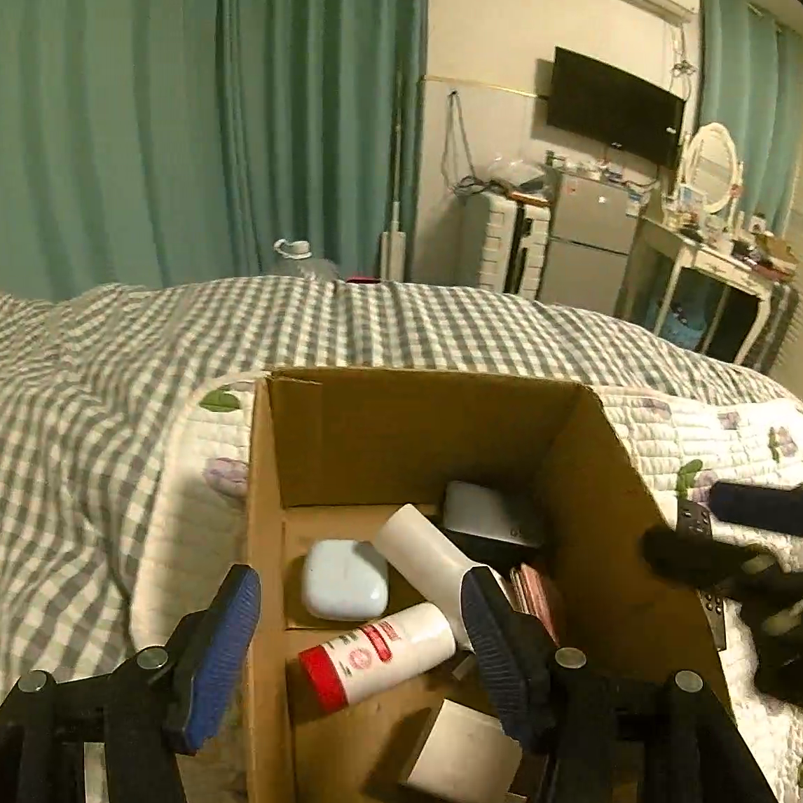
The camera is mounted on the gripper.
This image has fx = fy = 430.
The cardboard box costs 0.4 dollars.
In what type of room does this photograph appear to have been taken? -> The photograph appears to have been taken in a bedroom.
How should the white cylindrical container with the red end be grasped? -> Gently around its middle.
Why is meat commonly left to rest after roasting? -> Resting helps the meat to retain its juices when it is carved.
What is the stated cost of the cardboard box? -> The stated cost of the cardboard box is 0.4 dollars.
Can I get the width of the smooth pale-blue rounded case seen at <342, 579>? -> Approximately 4.8 centimetres
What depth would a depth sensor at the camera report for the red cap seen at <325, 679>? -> Approximately 18.2 centimetres
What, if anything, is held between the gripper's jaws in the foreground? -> The jaws are open and do not appear to be holding any object.
